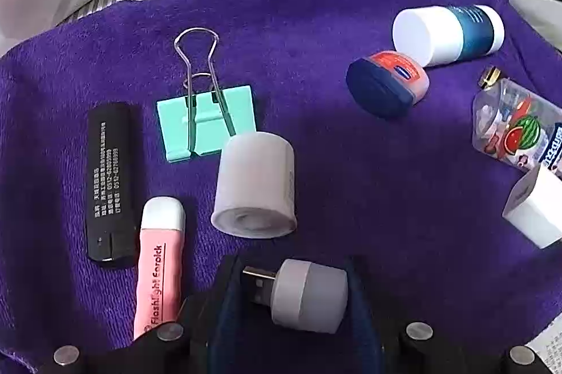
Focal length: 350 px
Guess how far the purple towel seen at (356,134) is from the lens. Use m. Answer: approx. 0.165 meters
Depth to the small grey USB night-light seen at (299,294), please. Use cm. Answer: approx. 10.4 centimeters
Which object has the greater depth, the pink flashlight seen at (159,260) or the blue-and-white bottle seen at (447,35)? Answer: the blue-and-white bottle
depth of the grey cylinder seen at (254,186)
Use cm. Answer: approx. 11.6 centimeters
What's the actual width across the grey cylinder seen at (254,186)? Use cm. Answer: approx. 2.7 centimeters
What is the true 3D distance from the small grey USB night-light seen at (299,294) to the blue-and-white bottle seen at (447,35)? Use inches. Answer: approx. 6.2 inches
